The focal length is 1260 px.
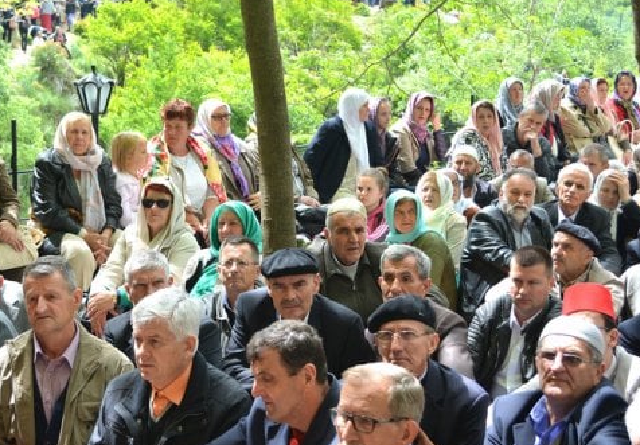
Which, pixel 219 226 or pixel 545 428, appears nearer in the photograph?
pixel 545 428

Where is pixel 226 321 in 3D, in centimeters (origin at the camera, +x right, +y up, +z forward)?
(-56, -60, 754)

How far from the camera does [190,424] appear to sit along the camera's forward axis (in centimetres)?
562

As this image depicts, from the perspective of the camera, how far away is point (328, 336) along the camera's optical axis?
6.85m

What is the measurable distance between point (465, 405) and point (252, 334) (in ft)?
5.60

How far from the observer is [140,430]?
5.59 metres

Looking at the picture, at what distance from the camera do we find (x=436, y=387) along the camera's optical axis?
573 centimetres

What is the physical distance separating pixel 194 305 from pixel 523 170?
14.2 feet

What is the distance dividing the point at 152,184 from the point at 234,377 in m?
2.49

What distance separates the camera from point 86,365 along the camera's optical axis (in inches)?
240

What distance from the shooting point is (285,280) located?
22.4ft

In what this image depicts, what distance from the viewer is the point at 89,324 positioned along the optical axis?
27.8ft

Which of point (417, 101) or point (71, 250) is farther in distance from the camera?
point (417, 101)

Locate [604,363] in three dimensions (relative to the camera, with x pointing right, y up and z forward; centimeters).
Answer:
(126, -63, 562)

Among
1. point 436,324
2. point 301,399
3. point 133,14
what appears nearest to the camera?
point 301,399

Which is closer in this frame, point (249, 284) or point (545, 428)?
point (545, 428)

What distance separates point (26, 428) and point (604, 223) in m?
5.22

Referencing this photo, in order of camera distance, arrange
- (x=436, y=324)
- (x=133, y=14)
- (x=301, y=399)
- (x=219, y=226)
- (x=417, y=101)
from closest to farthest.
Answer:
(x=301, y=399)
(x=436, y=324)
(x=219, y=226)
(x=417, y=101)
(x=133, y=14)

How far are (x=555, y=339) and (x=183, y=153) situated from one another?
18.4 ft

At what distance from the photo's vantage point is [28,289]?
20.4 ft

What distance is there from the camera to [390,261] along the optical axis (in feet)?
24.3

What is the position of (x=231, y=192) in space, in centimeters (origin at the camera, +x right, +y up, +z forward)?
(-77, 26, 1102)

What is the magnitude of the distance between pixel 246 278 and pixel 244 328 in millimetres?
497
